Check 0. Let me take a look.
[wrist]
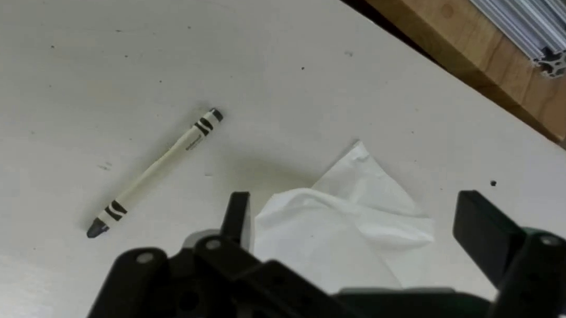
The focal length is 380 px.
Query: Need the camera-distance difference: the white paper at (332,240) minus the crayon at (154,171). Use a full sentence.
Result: Relative to the crayon at (154,171), the white paper at (332,240) is further back by 39 mm.
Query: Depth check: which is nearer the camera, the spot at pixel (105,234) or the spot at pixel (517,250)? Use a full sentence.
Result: Out of the spot at pixel (105,234) and the spot at pixel (517,250), closest to the camera is the spot at pixel (517,250).
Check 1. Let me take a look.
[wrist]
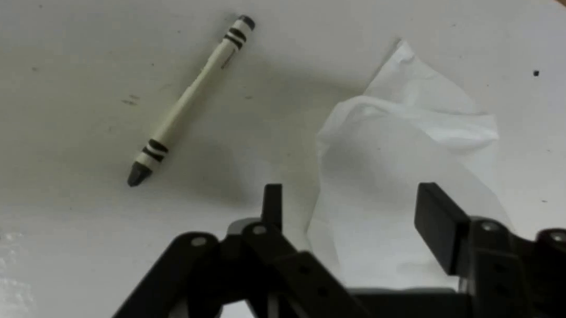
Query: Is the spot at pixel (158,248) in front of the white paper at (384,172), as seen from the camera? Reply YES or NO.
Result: YES
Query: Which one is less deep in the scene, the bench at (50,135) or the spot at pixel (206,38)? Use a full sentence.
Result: Between the spot at pixel (206,38) and the bench at (50,135), the nearer to the camera turns out to be the bench at (50,135).
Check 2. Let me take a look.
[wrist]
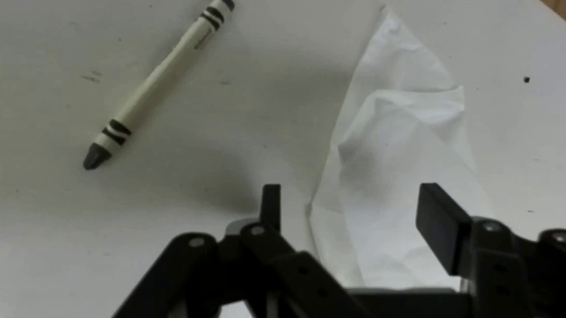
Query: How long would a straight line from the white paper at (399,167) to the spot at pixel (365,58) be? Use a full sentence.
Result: The estimated distance from the spot at pixel (365,58) to the white paper at (399,167) is 64 mm.
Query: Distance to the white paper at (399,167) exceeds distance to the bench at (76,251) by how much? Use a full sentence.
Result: The white paper at (399,167) is more remote from the camera than the bench at (76,251) by 73 mm.
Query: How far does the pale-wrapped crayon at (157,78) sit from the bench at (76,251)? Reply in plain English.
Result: Straight-line distance, the bench at (76,251) to the pale-wrapped crayon at (157,78): 73 mm.
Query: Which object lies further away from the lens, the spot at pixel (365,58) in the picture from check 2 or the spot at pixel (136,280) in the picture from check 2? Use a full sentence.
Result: Comparing the spot at pixel (136,280) in the picture from check 2 and the spot at pixel (365,58) in the picture from check 2, the more distant object is the spot at pixel (365,58) in the picture from check 2.
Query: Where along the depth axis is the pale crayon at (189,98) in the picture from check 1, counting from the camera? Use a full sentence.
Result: The depth of the pale crayon at (189,98) in the picture from check 1 is 164 mm.
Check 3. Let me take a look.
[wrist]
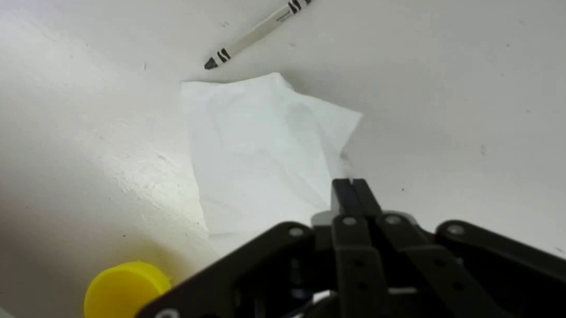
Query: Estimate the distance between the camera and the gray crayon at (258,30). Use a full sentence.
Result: The depth of the gray crayon at (258,30) is 275 mm.
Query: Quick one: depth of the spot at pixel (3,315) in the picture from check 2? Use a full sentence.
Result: The camera depth at the spot at pixel (3,315) in the picture from check 2 is 134 mm.
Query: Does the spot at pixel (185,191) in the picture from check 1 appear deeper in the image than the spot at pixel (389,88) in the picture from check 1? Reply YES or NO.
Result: NO
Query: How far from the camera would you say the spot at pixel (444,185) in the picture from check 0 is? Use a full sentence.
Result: Looking through the camera, the spot at pixel (444,185) in the picture from check 0 is about 279 mm away.
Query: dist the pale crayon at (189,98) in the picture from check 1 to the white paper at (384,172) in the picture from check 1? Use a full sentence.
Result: The distance separating the pale crayon at (189,98) in the picture from check 1 and the white paper at (384,172) in the picture from check 1 is roughly 115 mm.
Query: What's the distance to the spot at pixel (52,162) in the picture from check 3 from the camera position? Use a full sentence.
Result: The camera is separated from the spot at pixel (52,162) in the picture from check 3 by 307 mm.
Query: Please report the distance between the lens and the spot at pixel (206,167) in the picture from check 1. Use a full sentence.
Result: From the lens, the spot at pixel (206,167) in the picture from check 1 is about 171 mm away.
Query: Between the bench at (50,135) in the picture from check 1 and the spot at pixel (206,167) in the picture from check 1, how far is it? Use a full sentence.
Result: The segment joining the spot at pixel (206,167) in the picture from check 1 and the bench at (50,135) in the picture from check 1 has a length of 61 mm.
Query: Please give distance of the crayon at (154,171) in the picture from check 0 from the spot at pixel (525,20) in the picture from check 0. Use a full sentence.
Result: The direct distance between the crayon at (154,171) in the picture from check 0 and the spot at pixel (525,20) in the picture from check 0 works out to 349 mm.
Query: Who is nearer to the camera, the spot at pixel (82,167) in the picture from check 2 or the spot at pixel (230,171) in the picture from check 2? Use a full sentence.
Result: Of the spot at pixel (82,167) in the picture from check 2 and the spot at pixel (230,171) in the picture from check 2, the lower depth value goes to the spot at pixel (82,167) in the picture from check 2.
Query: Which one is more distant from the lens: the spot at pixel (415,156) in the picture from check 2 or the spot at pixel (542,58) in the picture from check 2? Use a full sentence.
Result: Of the spot at pixel (415,156) in the picture from check 2 and the spot at pixel (542,58) in the picture from check 2, the camera is farther from the spot at pixel (542,58) in the picture from check 2.
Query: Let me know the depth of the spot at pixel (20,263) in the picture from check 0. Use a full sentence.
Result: The spot at pixel (20,263) in the picture from check 0 appears at a camera distance of 175 mm.
